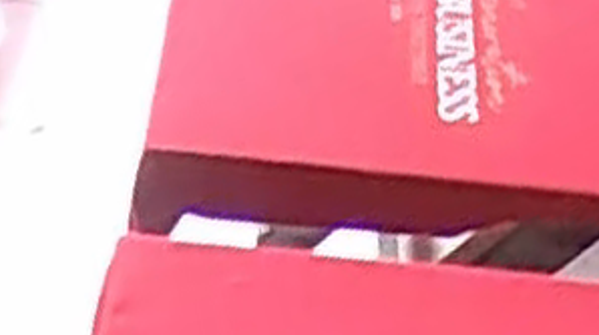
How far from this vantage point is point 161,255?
2.598 feet

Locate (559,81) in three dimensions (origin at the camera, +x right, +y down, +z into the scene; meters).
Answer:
(0.160, -0.053, 0.943)

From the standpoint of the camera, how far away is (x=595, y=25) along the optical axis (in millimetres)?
998

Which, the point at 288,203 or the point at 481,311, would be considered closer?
the point at 481,311

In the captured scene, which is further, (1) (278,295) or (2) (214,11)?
(2) (214,11)

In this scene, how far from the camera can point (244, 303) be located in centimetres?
76.3

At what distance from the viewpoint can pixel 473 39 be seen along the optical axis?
3.165 ft

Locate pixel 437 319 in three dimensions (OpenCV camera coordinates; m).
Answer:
(0.068, 0.076, 0.766)

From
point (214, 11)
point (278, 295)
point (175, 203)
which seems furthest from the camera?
point (214, 11)

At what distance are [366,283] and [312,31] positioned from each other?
0.242 m

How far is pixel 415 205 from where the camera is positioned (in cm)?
87.9

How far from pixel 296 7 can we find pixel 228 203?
174mm

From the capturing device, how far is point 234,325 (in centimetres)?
75.4

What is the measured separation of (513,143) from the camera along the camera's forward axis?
0.903 m

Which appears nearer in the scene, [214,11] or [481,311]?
[481,311]

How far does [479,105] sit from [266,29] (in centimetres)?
14.7

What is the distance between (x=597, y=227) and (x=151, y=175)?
259mm

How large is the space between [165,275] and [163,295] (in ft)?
0.047

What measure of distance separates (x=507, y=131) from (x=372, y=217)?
10.0 centimetres

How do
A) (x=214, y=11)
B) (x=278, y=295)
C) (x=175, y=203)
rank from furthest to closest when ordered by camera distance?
1. (x=214, y=11)
2. (x=175, y=203)
3. (x=278, y=295)

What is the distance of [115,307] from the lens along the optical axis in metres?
0.754

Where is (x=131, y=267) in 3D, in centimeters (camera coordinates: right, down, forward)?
(-8.5, 5.1, 77.5)

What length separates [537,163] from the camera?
0.895 meters
